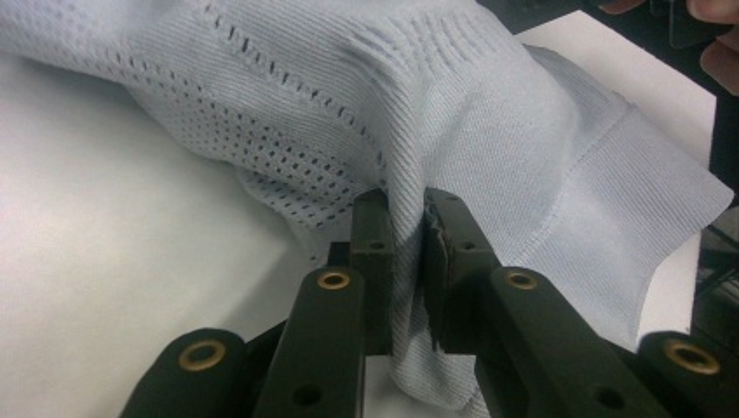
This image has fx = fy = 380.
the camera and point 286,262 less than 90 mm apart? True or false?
false
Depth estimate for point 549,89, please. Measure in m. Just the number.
0.157
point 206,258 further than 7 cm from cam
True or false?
true
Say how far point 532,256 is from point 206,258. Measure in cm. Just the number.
11.7
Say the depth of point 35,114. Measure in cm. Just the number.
13.5
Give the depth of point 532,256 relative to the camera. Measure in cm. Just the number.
14.2
